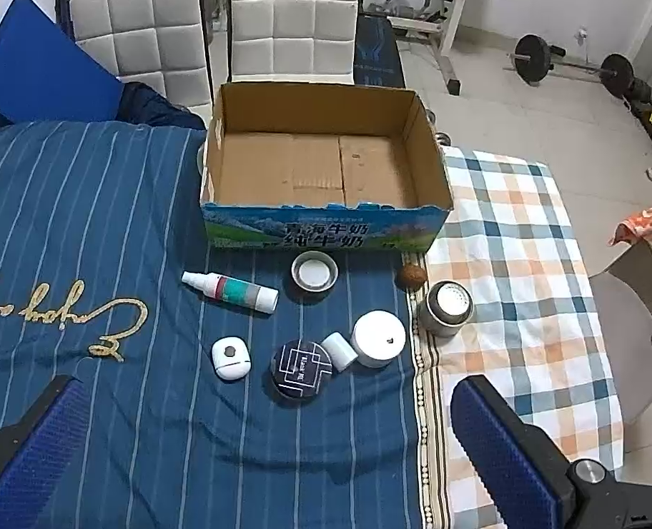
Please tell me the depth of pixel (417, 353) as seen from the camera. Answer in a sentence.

Pixel (417, 353) has a depth from the camera of 23 in.

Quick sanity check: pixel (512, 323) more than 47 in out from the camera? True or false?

False

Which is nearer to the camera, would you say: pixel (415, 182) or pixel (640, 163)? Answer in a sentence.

In this photo, of pixel (415, 182) and pixel (640, 163), the one closer to the camera is pixel (415, 182).

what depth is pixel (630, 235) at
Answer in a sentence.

Pixel (630, 235) lies at roughly 39 in from the camera.

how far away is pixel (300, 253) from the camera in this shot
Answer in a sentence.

In camera coordinates, pixel (300, 253) has a depth of 25 in.

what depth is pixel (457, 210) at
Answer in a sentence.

Relative to the camera, pixel (457, 210) sits at a depth of 28 in.

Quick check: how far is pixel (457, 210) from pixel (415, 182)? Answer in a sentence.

Pixel (457, 210) and pixel (415, 182) are 3 in apart.

